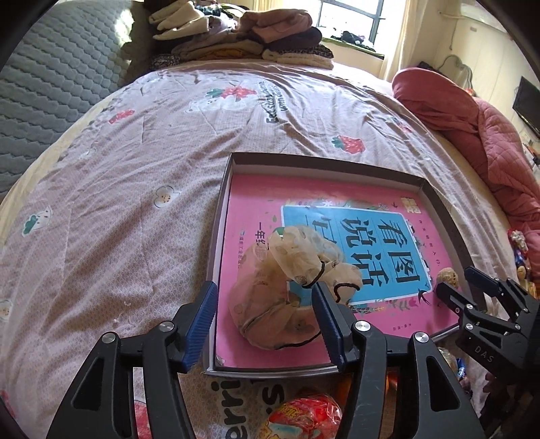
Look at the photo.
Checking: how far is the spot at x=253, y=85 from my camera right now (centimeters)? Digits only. 44.8
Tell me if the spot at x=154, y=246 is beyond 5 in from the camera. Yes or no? yes
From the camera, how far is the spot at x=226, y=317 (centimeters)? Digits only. 14.7
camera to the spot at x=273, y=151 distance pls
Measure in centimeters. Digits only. 29.2
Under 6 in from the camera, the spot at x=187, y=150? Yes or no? no
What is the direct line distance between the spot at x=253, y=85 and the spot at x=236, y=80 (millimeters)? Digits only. 68
